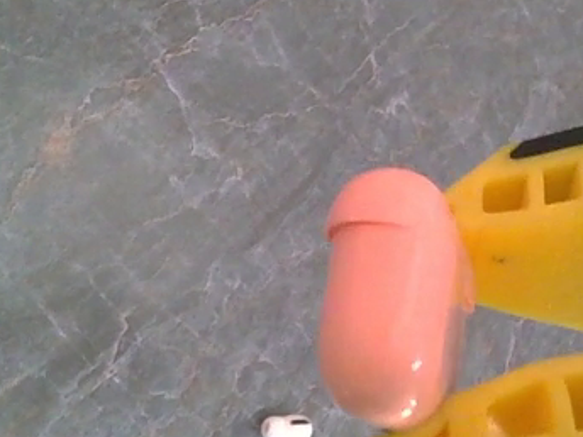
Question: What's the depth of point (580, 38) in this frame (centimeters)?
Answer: 57 cm.

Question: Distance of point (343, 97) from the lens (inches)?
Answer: 15 in.

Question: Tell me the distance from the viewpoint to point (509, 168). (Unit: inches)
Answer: 6 in.

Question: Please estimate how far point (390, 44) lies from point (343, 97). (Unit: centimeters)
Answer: 6 cm.

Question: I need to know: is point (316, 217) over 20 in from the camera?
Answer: No.

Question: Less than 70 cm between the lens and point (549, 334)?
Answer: Yes.

